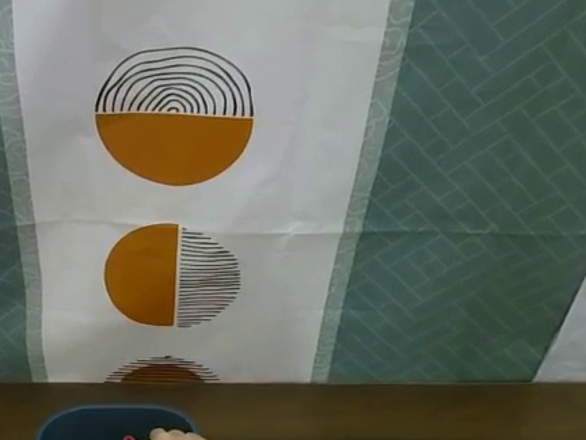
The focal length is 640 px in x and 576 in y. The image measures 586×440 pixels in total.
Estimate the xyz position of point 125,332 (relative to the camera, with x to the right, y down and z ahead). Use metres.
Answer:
(-0.193, 0.144, 0.719)

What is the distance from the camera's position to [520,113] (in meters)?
0.67

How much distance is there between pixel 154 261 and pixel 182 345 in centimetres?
13.6

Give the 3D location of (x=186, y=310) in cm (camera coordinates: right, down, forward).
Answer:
(-11.9, 11.3, 71.4)

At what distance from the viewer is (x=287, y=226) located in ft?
2.22

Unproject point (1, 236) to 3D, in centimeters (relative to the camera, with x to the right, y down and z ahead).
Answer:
(-30.6, 1.7, 63.7)

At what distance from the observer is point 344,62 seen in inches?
23.90

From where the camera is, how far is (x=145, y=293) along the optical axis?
692 mm

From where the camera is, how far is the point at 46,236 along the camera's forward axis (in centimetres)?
66.3

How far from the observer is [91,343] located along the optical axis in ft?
2.38

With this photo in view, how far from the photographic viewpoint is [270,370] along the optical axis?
77.5 cm

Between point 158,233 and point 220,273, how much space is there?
0.283ft

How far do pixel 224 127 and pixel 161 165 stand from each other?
0.244 ft

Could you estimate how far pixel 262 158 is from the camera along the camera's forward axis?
0.64 meters

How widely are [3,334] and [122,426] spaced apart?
0.647 ft

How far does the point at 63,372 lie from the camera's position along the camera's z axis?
0.74 metres
